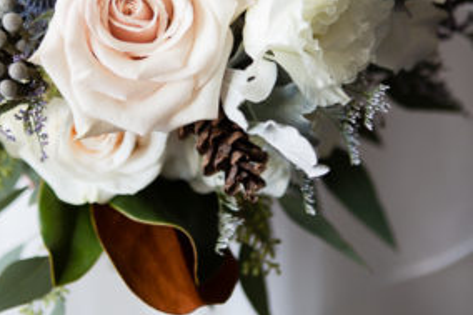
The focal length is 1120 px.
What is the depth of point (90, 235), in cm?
55.8
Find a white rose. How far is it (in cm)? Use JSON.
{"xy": [85, 157], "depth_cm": 51.5}
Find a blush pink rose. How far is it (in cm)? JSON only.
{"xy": [142, 34], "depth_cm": 47.7}
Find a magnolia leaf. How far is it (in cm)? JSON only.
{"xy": [167, 247], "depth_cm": 53.8}
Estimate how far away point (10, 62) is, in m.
0.508
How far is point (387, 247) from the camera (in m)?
0.762
